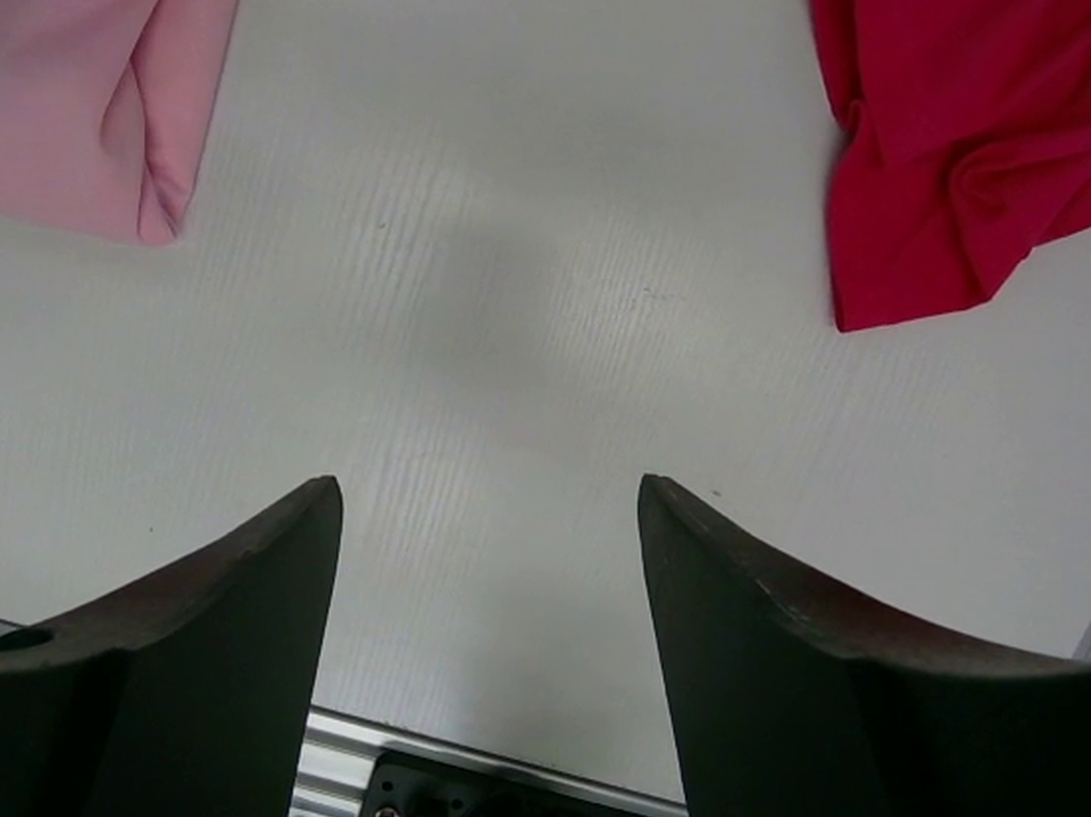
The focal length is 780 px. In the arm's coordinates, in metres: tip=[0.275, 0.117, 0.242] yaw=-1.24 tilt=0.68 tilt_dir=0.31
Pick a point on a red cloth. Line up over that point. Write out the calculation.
Red cloth: at (973, 28)
Spot straight below the gripper: (485, 340)
Error right in the picture ~ 0.200 m
Error up in the picture ~ 0.131 m
Picture right, in the arm's axes = (cos(yaw), sin(yaw)) = (cos(-1.24), sin(-1.24)) = (0.325, -0.946)
Picture up, in the arm's axes = (-sin(yaw), cos(yaw)) = (0.946, 0.325)
Move = error right * picture right + error up * picture up = 0.200 * (0.325, -0.946) + 0.131 * (0.946, 0.325) = (0.189, -0.147) m
Goal = tip + move = (0.275, 0.117) + (0.189, -0.147) = (0.464, -0.030) m
Length of the move = sqrt(0.189**2 + (-0.147)**2) = 0.239 m
Already lined up (within 0.02 m)? 0.239 >= 0.02, so no
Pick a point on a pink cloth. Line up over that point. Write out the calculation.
Pink cloth: at (48, 62)
Spot straight below the gripper: (485, 340)
Error right in the picture ~ -0.175 m
Error up in the picture ~ 0.119 m
Picture right, in the arm's axes = (cos(yaw), sin(yaw)) = (cos(-1.24), sin(-1.24)) = (0.325, -0.946)
Picture up, in the arm's axes = (-sin(yaw), cos(yaw)) = (0.946, 0.325)
Move = error right * picture right + error up * picture up = -0.175 * (0.325, -0.946) + 0.119 * (0.946, 0.325) = (0.056, 0.204) m
Goal = tip + move = (0.275, 0.117) + (0.056, 0.204) = (0.331, 0.321) m
Length of the move = sqrt(0.056**2 + 0.204**2) = 0.212 m
Already lined up (within 0.02 m)? 0.212 >= 0.02, so no
